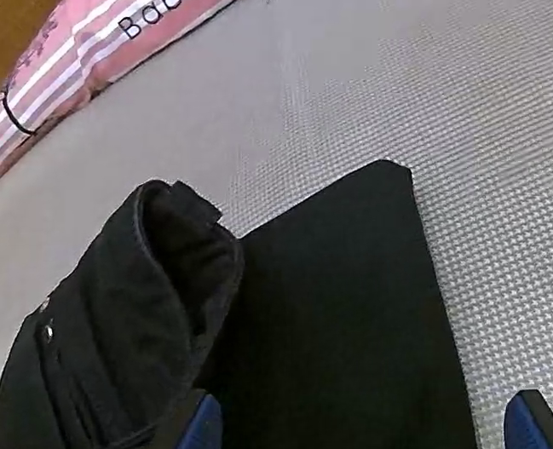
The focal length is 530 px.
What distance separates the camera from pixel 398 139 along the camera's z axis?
249 millimetres

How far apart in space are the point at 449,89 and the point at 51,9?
60.9 centimetres

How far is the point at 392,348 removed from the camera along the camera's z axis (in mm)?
184

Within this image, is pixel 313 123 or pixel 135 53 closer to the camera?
pixel 313 123

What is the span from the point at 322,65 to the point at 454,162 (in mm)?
130

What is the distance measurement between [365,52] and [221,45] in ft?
0.520

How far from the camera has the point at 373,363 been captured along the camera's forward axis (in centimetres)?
18.5

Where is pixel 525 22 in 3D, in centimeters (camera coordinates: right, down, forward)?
(12.5, -10.9, 23.9)

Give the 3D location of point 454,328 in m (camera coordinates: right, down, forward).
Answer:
(0.065, 0.038, 0.184)

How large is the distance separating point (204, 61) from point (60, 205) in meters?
0.181

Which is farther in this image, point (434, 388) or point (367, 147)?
point (367, 147)

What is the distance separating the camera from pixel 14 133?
562mm

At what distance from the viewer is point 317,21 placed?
0.349m

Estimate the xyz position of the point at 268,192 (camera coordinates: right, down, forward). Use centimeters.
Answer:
(-0.4, -1.8, 28.6)

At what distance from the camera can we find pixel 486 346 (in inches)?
6.83

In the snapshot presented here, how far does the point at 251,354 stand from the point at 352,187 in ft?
0.275

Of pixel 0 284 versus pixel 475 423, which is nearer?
pixel 475 423

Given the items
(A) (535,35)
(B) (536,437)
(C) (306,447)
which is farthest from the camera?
(A) (535,35)

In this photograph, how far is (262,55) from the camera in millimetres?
367

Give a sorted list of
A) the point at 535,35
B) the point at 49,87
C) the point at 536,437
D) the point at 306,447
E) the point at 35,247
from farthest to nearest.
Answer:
the point at 49,87, the point at 35,247, the point at 535,35, the point at 306,447, the point at 536,437

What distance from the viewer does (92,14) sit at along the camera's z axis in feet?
1.503

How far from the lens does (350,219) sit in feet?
0.724
